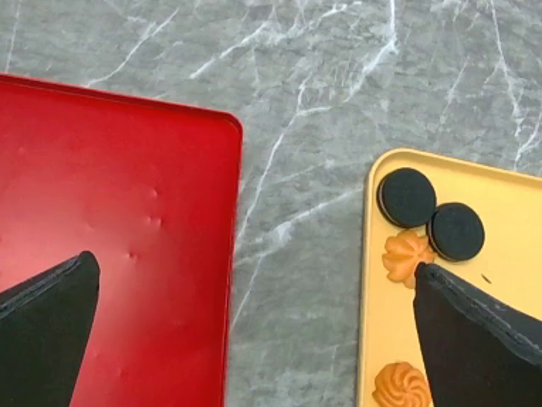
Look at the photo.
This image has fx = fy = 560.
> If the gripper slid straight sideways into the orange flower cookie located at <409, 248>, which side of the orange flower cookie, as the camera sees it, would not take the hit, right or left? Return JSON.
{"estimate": "right"}
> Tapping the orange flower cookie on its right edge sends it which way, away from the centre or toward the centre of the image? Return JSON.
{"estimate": "toward the centre"}
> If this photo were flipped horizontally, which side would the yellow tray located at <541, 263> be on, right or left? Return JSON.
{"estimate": "left"}
